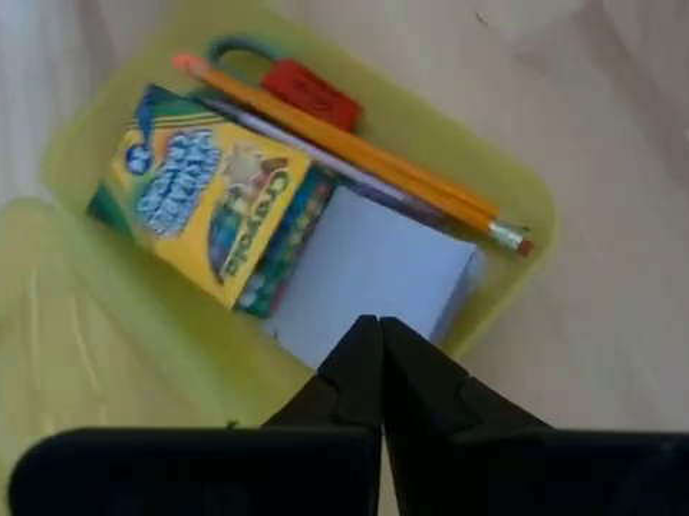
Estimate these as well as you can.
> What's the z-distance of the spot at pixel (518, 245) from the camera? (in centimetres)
19.2 centimeters
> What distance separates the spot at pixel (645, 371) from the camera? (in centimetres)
17.4 centimeters
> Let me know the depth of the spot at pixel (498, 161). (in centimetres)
20.8 centimeters
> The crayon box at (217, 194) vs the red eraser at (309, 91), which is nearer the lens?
the crayon box
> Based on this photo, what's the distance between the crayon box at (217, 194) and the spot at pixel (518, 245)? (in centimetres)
12.8 centimeters
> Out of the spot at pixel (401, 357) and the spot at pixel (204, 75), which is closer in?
the spot at pixel (401, 357)
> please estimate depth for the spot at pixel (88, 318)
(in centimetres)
23.5 centimeters
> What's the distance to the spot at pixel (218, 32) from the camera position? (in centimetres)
25.3 centimeters
